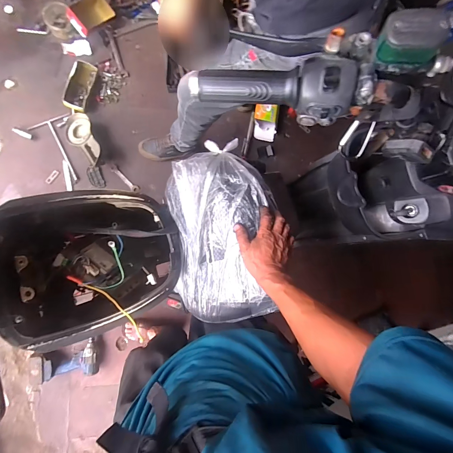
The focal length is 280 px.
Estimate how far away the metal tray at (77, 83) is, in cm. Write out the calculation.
Edges: (88, 62), (71, 110)
Actual span ≈ 21.6 cm
Apparent span = sqrt((88 - 71)^2 + (110 - 62)^2) = 51 px
Distance = focal length * actual span / apparent span = 280 * 21.6 / 51 = 118.6 cm
